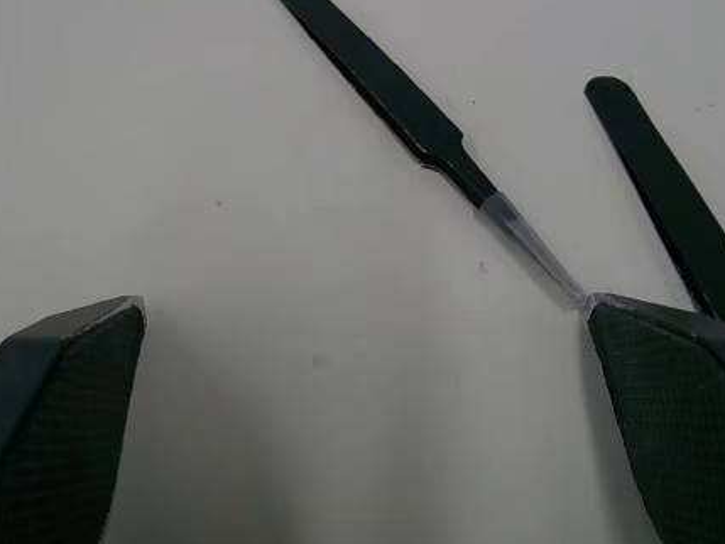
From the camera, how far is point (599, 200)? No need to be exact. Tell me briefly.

Looks like 120 mm.

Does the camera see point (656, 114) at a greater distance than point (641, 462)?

Yes

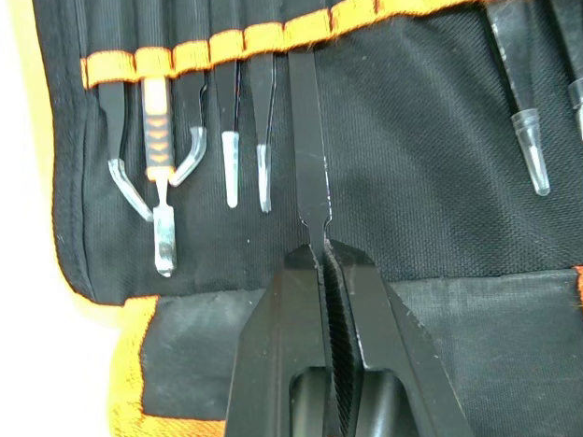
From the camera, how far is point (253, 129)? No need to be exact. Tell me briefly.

Looks like 127 mm.

